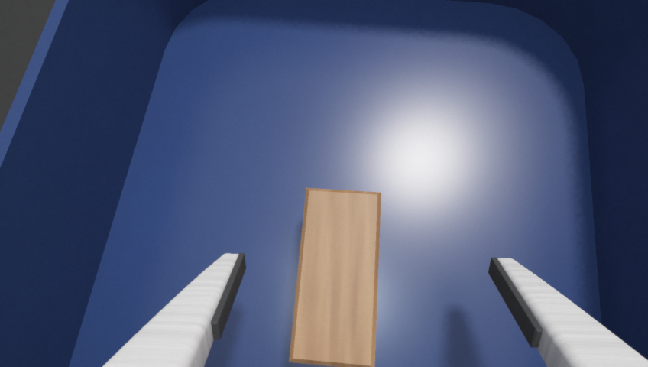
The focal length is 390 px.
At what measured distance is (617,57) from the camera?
16.0 centimetres

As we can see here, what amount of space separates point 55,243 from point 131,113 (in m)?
0.066

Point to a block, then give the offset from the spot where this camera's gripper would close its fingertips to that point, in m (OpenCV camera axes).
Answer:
(337,279), offset (-0.009, 0.007, 0.006)

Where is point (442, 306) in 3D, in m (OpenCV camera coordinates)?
(0.047, 0.049, 0.157)

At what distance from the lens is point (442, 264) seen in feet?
0.531

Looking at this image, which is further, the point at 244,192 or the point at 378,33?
the point at 378,33

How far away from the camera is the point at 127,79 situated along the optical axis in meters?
0.174

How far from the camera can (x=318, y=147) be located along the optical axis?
0.181 meters

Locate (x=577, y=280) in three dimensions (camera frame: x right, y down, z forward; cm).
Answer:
(10.1, 3.9, 15.7)

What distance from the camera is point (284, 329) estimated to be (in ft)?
0.516

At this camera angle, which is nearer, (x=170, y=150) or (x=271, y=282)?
(x=271, y=282)

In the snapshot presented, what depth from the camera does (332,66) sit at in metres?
0.194

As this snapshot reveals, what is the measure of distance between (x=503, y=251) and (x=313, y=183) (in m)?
0.085

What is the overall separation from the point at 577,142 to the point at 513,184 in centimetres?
3.6

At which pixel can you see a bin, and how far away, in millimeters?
(332, 102), 188 millimeters

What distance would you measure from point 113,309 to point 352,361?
0.340 ft

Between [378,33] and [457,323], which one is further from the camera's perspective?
[378,33]

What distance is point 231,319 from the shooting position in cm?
15.9

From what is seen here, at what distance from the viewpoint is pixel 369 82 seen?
0.623 ft
